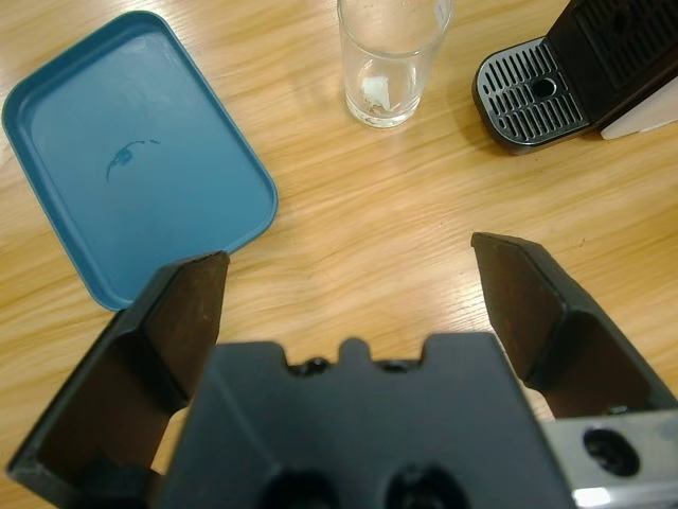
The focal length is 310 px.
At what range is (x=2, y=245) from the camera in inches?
10.30

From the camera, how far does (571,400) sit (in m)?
0.077

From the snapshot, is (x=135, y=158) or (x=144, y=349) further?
(x=135, y=158)

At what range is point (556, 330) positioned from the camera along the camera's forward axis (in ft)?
0.244

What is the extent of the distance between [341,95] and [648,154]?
274 mm

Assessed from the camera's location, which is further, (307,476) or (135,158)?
(135,158)

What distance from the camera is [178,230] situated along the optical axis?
10.32 inches

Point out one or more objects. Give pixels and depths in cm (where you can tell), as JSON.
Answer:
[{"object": "clear glass tumbler", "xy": [393, 55]}, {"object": "teal tray", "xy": [131, 179], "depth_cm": 26.6}]

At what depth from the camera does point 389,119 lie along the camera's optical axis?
25.9cm

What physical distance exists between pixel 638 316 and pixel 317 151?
0.300 metres

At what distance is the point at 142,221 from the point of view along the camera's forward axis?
26.3 cm

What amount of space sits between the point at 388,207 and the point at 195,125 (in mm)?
180

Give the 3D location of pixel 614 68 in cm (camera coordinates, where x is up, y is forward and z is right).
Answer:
(14.2, 21.0, 18.5)

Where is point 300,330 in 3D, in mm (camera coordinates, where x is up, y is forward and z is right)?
(-45, 255, -37)

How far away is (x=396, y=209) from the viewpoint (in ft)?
0.869

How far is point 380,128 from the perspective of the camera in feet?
0.891

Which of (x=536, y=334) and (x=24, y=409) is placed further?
(x=24, y=409)

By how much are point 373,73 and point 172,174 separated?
0.597 ft
